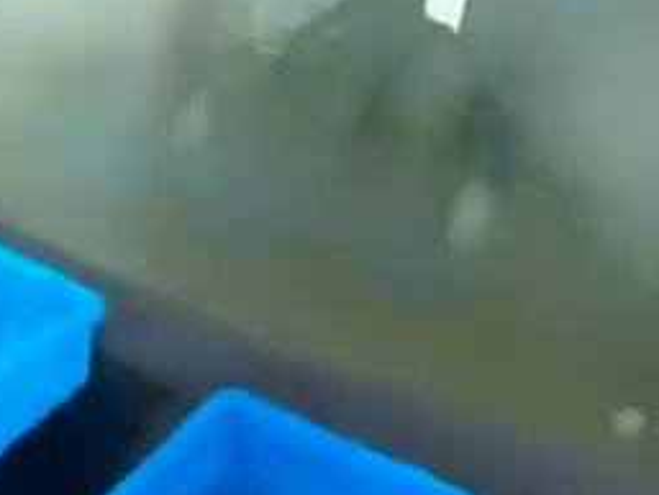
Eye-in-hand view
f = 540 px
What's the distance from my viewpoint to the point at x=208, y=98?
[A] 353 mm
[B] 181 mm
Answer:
A
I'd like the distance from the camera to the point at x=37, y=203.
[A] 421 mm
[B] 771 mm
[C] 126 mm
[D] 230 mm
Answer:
A
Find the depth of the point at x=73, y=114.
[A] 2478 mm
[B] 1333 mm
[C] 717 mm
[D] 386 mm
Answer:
D
